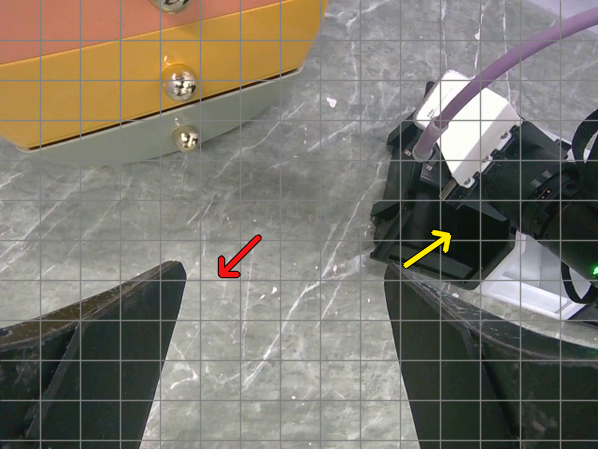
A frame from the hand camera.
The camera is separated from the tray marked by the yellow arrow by 41.6 cm.
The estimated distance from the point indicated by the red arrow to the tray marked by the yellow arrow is 25.6 cm.
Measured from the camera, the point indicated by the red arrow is 35.2 cm away.
